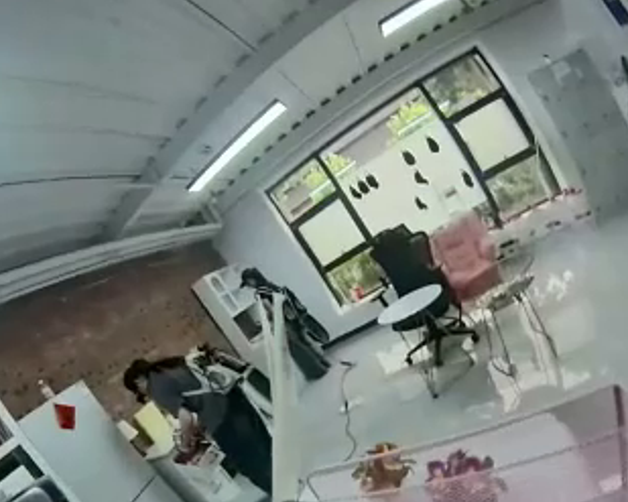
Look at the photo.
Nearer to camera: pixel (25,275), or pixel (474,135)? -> Pixel (25,275) is the nearer one.
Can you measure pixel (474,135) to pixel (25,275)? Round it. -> My estimate is 5.2 m.
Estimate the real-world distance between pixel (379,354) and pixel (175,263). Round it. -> The distance is about 3.0 m.
